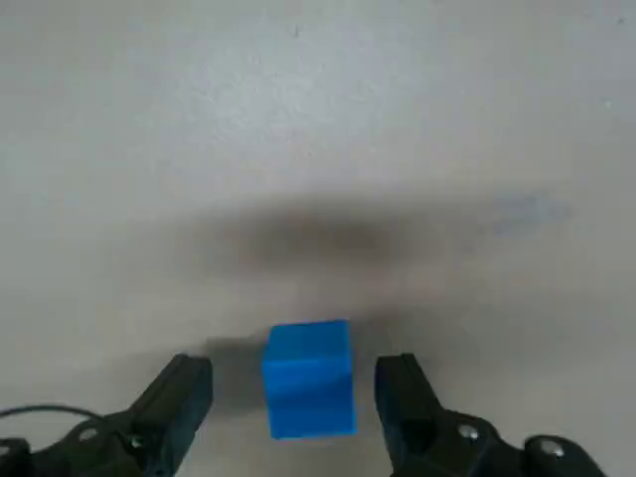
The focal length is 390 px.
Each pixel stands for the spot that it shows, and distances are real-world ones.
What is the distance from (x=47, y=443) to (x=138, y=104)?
0.17 metres

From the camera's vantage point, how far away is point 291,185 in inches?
6.58

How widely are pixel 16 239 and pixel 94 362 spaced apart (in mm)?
66

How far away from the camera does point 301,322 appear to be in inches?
7.07

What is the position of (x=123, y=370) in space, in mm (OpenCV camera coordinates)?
(-95, 62, 184)

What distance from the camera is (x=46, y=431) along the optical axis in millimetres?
191

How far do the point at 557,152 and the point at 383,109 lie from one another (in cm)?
7.8

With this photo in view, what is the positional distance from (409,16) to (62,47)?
0.467 ft

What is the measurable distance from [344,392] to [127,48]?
163 millimetres

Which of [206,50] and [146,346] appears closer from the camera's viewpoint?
[206,50]

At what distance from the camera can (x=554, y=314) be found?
0.18 meters

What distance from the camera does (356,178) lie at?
0.17 m

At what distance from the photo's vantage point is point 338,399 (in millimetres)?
147

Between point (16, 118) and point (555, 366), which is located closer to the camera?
point (16, 118)

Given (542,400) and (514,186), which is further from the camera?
(542,400)

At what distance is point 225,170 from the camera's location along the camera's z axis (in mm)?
166

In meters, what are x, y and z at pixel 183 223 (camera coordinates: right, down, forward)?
(-0.061, -0.009, 0.170)

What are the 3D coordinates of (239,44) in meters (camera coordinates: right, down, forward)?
(-0.033, -0.081, 0.156)

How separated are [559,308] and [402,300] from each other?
7.4 cm

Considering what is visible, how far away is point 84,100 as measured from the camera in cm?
16.0

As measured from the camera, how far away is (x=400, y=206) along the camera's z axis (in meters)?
0.17
